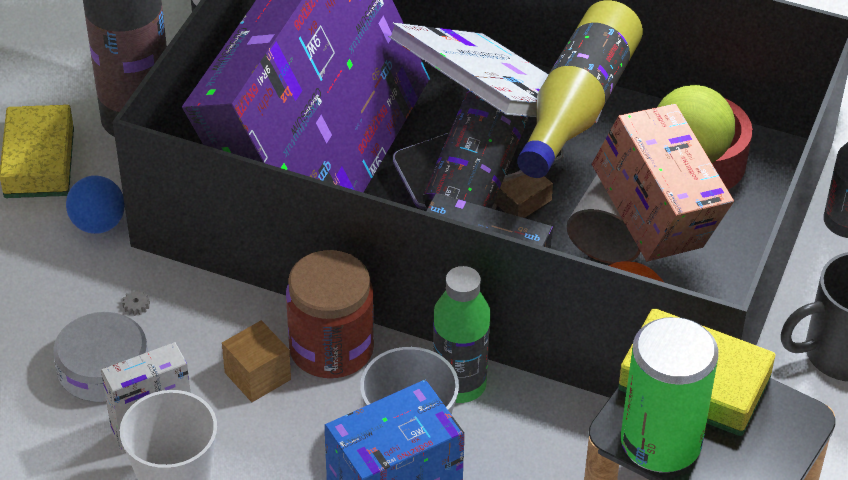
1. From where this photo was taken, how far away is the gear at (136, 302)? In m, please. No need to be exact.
1.9
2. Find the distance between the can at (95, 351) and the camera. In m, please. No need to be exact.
1.9
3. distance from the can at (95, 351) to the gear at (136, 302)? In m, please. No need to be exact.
0.1
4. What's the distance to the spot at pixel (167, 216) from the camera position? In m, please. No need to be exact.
1.9
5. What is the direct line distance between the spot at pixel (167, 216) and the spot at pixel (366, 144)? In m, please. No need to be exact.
0.2
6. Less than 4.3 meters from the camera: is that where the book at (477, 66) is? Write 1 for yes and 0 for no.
1
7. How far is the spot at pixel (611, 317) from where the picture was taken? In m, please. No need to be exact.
1.8
